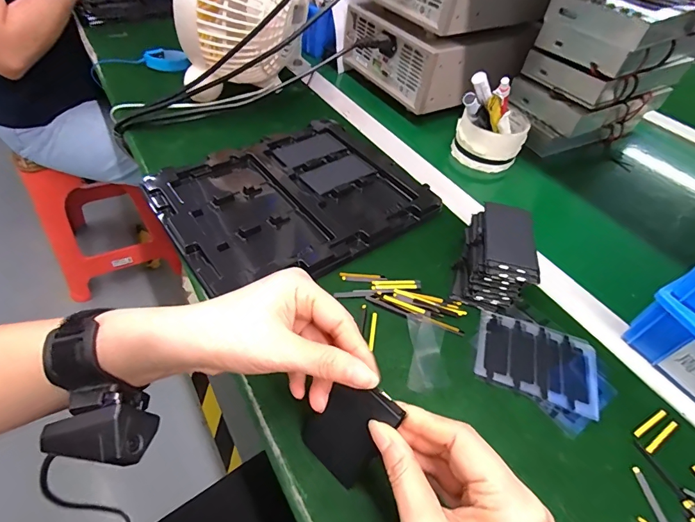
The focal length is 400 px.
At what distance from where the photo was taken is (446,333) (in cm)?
36.1

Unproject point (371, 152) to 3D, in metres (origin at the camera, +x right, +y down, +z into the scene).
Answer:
(0.030, -0.146, 0.537)

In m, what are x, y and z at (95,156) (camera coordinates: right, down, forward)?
(-0.588, -0.243, 0.874)

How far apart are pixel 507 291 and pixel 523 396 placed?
0.09 meters

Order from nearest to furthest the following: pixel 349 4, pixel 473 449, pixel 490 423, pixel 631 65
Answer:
pixel 473 449
pixel 490 423
pixel 631 65
pixel 349 4

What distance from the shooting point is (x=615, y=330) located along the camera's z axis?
394 millimetres

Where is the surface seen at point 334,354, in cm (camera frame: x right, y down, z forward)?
(-0.8, 5.4, 22.9)

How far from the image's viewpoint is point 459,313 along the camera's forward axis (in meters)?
0.38

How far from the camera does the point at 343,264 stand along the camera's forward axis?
0.40m

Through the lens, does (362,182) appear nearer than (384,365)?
No

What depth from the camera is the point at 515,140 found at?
1.733ft

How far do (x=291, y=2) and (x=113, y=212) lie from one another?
1.21 metres

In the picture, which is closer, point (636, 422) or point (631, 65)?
point (636, 422)

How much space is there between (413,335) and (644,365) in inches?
8.05

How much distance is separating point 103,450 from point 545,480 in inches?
11.49

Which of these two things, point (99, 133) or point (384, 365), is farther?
point (99, 133)

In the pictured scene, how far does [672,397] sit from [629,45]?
40.0cm

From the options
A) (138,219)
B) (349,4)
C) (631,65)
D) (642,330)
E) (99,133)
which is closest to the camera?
(642,330)

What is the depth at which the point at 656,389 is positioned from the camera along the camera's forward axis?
1.170 ft

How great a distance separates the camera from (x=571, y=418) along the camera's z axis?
325mm

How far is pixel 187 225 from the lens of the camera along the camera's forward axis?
16.24 inches

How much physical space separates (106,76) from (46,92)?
25.4 centimetres

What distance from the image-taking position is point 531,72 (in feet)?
1.99
